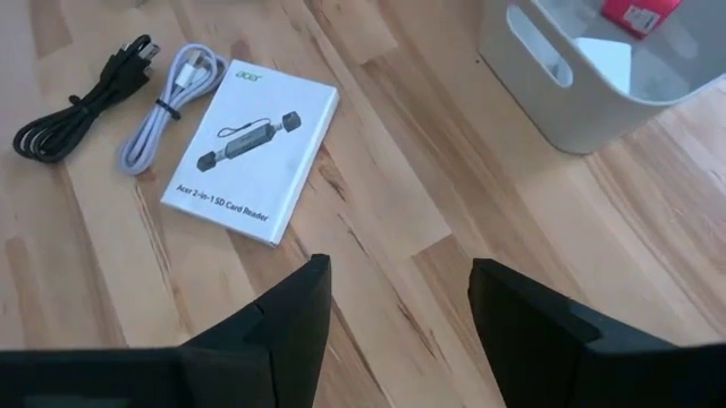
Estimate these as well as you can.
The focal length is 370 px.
The gripper's remaining advance to be level with the pink charger cube at <643, 22> is 19.0 cm.
Looking through the wrist camera, the vertical separation between the gripper's forward line and the pink charger cube at <643, 22> is 8.7 cm up.
Laterally, the pink charger cube at <643, 22> lies away from the gripper tips by 18.3 cm to the right.
